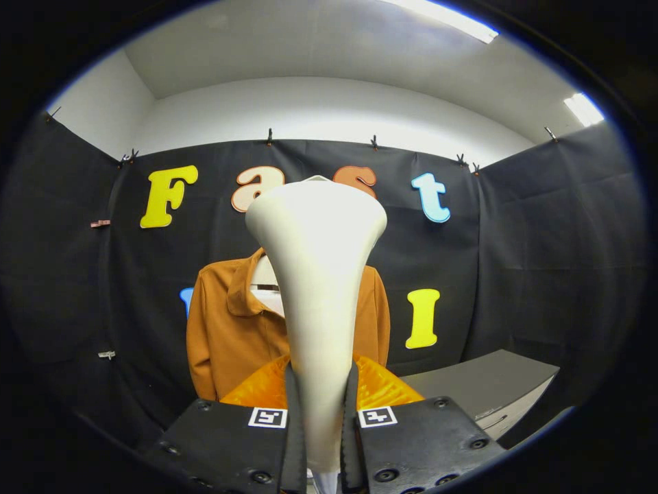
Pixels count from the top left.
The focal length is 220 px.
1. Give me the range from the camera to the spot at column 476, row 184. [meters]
approx. 1.044 metres
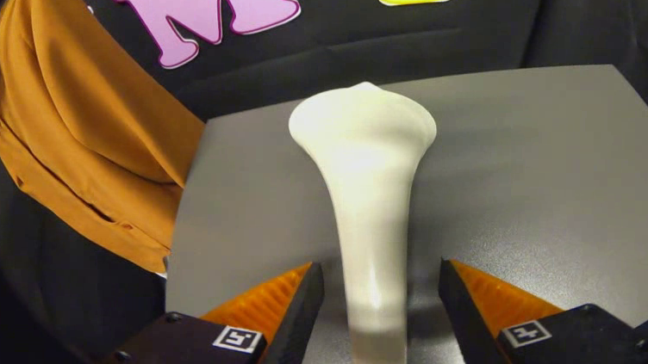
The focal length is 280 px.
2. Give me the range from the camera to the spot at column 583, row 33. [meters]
approx. 0.330 metres
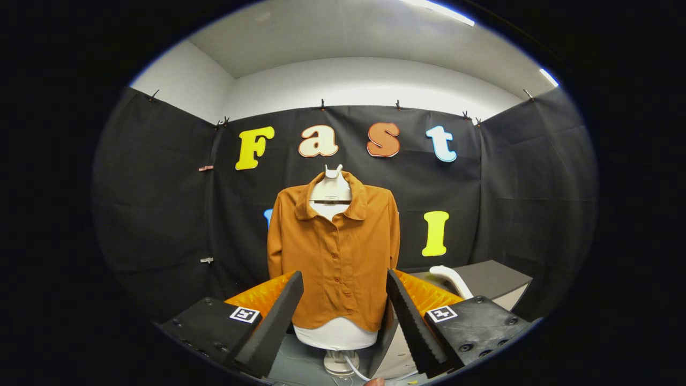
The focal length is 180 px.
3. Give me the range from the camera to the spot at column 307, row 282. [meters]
approx. 0.524 metres
